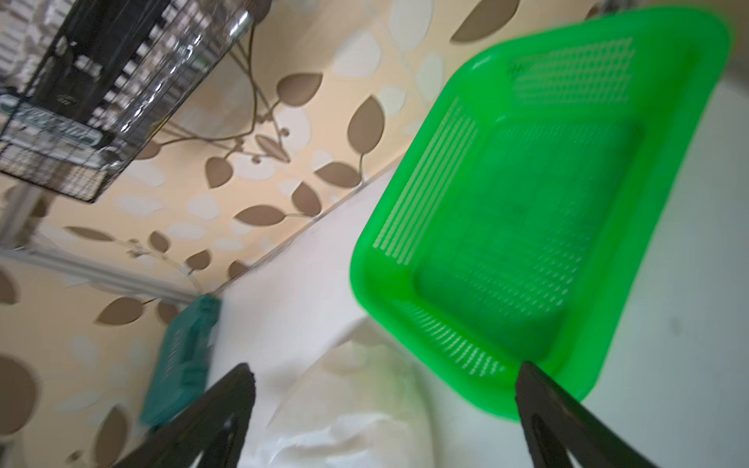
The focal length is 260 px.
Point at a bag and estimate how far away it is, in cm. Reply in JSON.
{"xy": [352, 406], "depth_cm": 27.9}
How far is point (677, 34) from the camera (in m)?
0.243
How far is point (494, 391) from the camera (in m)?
0.205
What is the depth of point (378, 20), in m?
0.413
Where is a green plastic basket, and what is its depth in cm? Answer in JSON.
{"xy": [526, 202], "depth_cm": 33.2}
